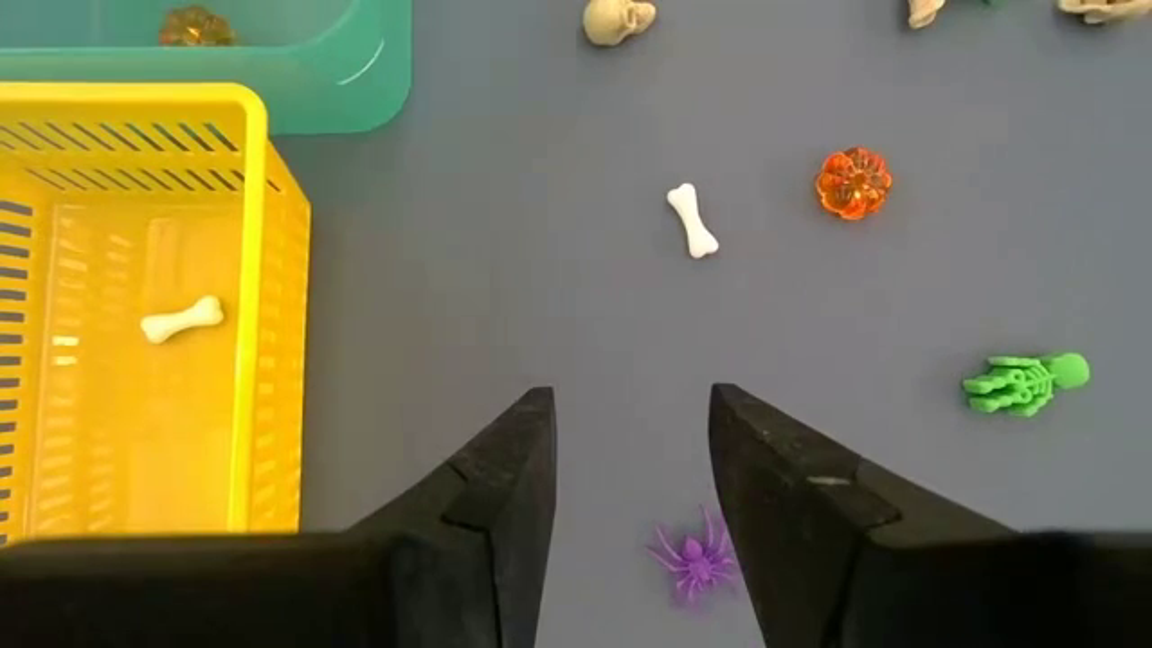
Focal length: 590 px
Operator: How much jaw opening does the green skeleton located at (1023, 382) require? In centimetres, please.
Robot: 1.9 centimetres
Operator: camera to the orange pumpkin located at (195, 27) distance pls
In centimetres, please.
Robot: 19.2 centimetres
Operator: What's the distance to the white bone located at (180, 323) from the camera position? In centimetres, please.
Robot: 19.2 centimetres
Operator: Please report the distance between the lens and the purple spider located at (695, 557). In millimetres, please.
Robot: 190 millimetres
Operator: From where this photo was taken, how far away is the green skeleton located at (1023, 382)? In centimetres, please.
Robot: 18.5 centimetres
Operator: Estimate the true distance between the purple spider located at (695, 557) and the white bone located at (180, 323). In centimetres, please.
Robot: 18.6 centimetres
